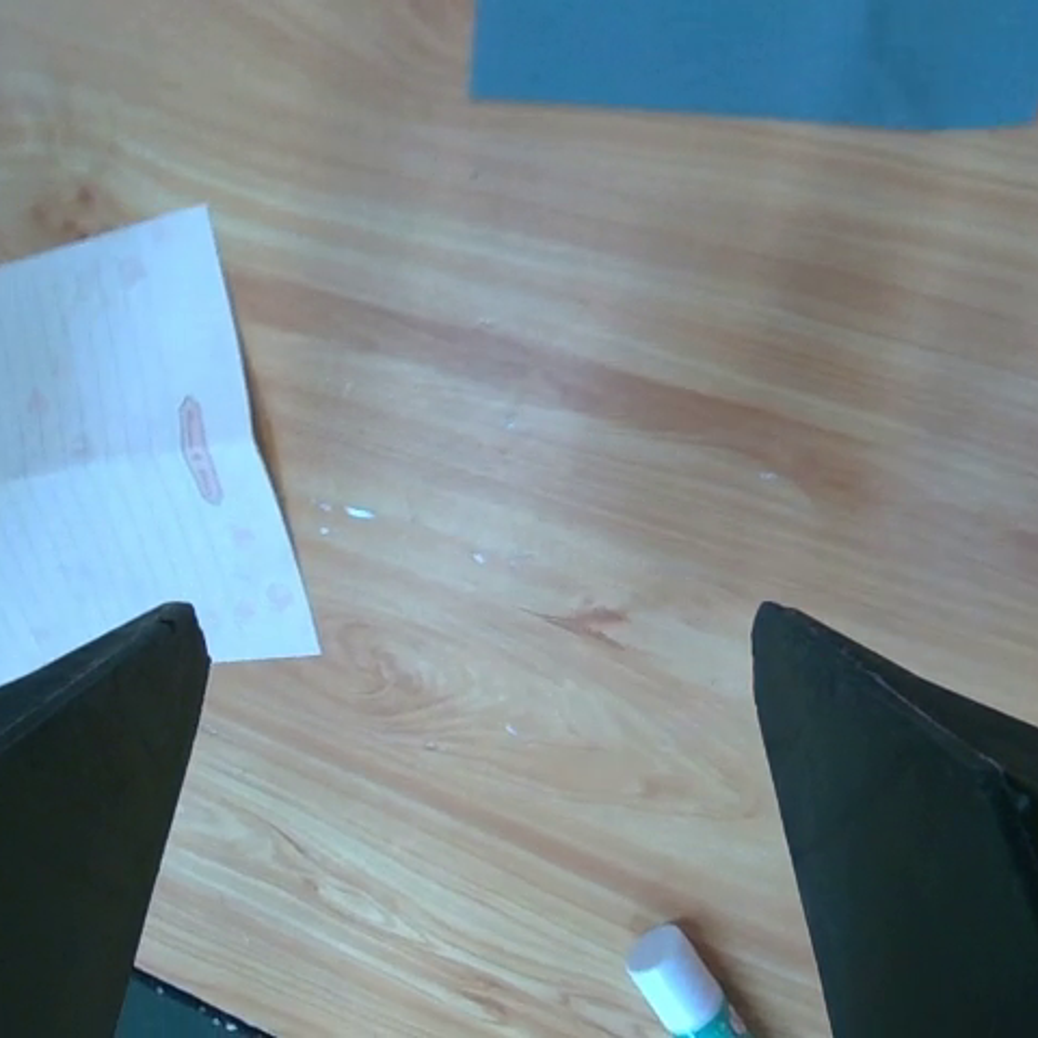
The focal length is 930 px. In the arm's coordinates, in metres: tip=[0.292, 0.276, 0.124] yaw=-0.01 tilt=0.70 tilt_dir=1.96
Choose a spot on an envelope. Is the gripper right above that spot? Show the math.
Envelope: pixel (781, 55)
Going straight down, the gripper lands at: (588, 486)
Error right in the picture ≈ 0.044 m
Error up in the picture ≈ 0.103 m
Picture right, in the arm's axes = (cos(yaw), sin(yaw)) = (cos(-0.01), sin(-0.01)) = (1.000, -0.010)
Picture up, in the arm's axes = (-sin(yaw), cos(yaw)) = (0.010, 1.000)
Move = error right · picture right + error up · picture up = 0.044 · (1.000, -0.010) + 0.103 · (0.010, 1.000) = (0.045, 0.103) m
Target = tip + move = (0.292, 0.276) + (0.045, 0.103) = (0.337, 0.379) m
Distance to move = √(0.045² + 0.103²) = 0.112 m
Lined up (within 0.02 m)? 0.112 ≥ 0.02, so no
